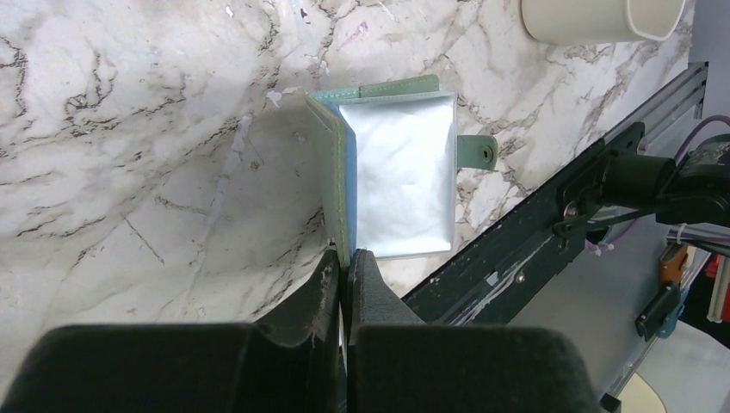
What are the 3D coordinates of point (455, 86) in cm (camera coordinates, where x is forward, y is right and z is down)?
(27.5, 6.4, -9.2)

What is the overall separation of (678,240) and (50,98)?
34.95 inches

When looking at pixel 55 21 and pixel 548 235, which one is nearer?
pixel 55 21

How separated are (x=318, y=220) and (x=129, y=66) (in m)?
0.12

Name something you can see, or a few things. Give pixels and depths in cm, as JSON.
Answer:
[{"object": "wallet", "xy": [405, 185], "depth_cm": 19.3}]

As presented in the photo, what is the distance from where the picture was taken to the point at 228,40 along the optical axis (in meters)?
0.18

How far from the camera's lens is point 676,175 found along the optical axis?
37.6cm

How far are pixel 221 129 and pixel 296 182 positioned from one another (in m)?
0.05

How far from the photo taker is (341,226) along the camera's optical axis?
0.408ft

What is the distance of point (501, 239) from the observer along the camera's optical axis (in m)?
0.36

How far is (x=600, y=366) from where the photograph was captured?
62.4cm

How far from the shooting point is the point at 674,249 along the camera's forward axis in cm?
68.8

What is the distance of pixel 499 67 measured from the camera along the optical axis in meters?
0.30

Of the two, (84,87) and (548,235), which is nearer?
(84,87)

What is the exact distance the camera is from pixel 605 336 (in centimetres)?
60.3

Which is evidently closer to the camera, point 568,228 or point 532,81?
point 532,81

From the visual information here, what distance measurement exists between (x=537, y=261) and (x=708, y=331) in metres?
1.27

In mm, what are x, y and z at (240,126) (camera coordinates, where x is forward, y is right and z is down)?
(191, -66, -43)
